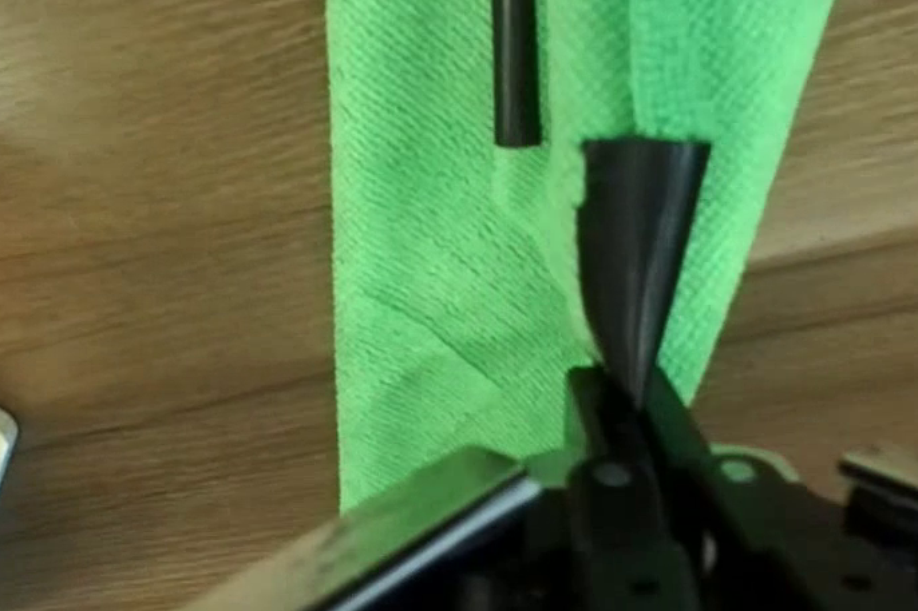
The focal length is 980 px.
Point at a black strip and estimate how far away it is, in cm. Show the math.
Position in the image: (640, 221)
Edge pixels: (598, 348), (648, 138)
Size in pixels = √((648 - 598)² + (348 - 138)²) = 216 px
Physical size ≈ 3.4 cm
Depth = focal length · physical size / size in pixels = 980 · 3.4 / 216 = 15.4 cm
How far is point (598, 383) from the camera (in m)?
0.161
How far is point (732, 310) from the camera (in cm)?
27.7
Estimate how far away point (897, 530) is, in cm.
11.8
